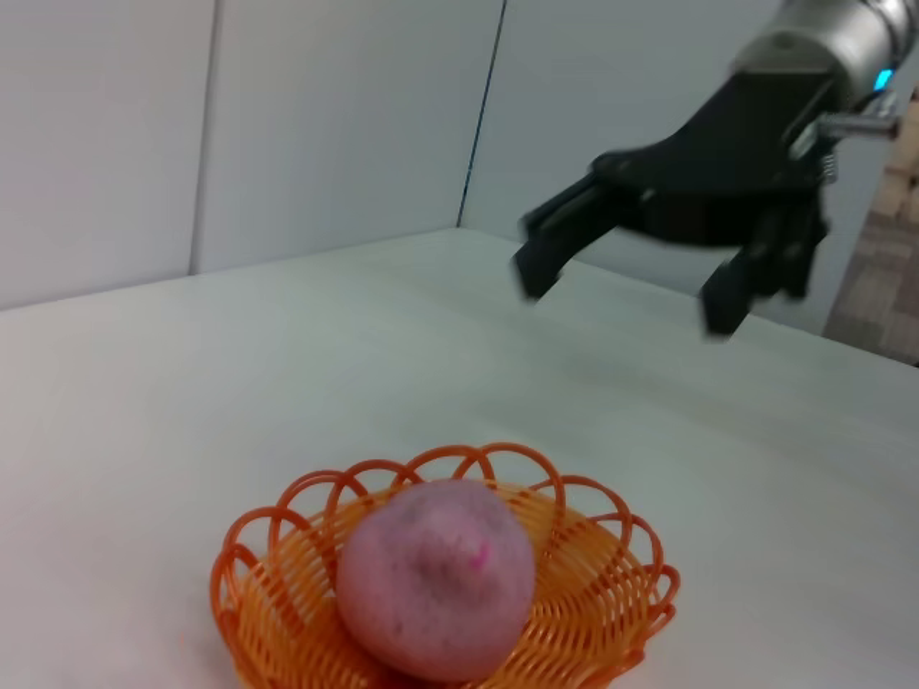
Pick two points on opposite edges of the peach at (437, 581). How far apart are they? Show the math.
Actual span ≈ 6.2 cm
Endpoints: (336, 581), (534, 581)
Apparent span = 534 − 336 = 198 px
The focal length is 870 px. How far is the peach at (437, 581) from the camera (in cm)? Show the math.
Depth = focal length × actual span / apparent span = 870 × 6.2 / 198 = 27.2 cm
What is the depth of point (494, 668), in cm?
26.9
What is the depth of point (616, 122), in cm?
78.2
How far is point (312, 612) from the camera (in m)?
0.280
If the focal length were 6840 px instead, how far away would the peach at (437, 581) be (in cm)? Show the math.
Depth = focal length × actual span / apparent span = 6840 × 6.2 / 198 = 214.2 cm
